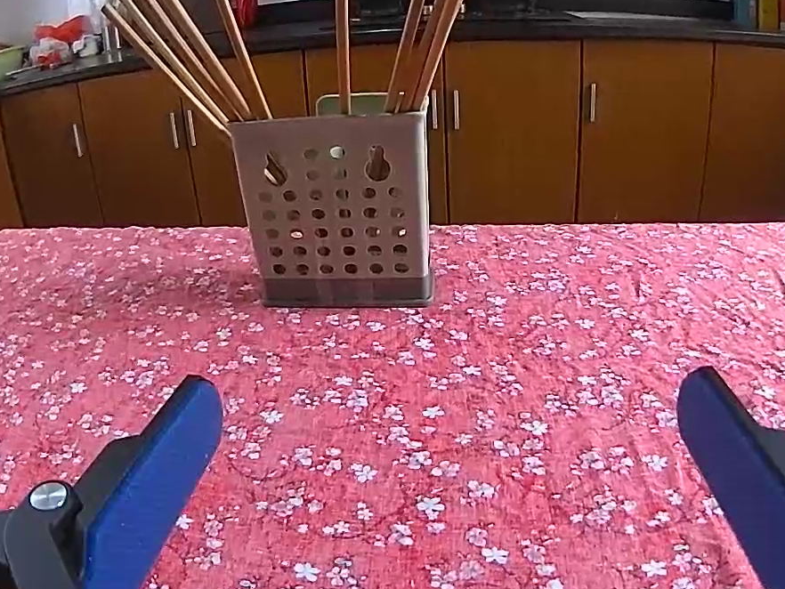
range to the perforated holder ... 34.5 cm
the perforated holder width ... 12.4 cm
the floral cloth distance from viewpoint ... 19.3 cm
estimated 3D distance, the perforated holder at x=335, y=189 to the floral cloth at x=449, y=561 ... 23.2 cm
